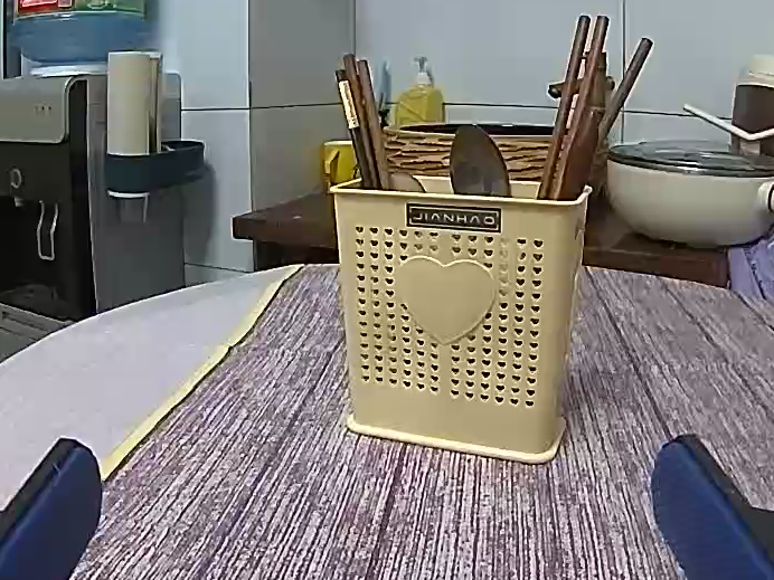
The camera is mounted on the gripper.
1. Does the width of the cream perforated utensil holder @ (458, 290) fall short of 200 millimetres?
Yes.
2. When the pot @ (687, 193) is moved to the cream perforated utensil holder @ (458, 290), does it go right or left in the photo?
Left.
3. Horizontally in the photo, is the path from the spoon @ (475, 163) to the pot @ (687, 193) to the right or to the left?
Right.
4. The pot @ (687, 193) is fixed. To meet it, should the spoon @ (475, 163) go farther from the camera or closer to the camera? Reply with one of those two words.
Farther.
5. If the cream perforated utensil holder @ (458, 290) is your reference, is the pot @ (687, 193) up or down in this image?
Up.
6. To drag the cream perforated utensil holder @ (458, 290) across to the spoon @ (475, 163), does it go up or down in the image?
Up.
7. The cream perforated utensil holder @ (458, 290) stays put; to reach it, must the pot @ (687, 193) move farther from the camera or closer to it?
Closer.
